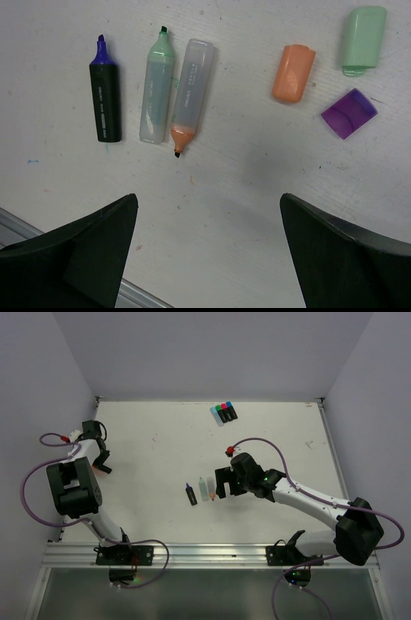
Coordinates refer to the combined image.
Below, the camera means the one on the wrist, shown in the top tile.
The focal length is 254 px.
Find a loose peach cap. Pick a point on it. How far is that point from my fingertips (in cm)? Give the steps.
Where the fingertips would meet: pixel (208, 188), depth ≈ 14.9 cm
Loose peach cap: pixel (293, 73), depth ≈ 18.8 cm
Ahead = object depth - fingertip depth = 18.8 - 14.9 = 3.9 cm
Right of the fingertips ≈ 6.4 cm
Down from the fingertips ≈ -8.1 cm
Total distance = √(ahead² + right² + down²) = √(3.9² + 6.4² + (-8.1)²) = 11.0 cm
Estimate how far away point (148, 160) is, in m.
0.252
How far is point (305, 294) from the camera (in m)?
0.112
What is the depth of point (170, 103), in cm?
23.3
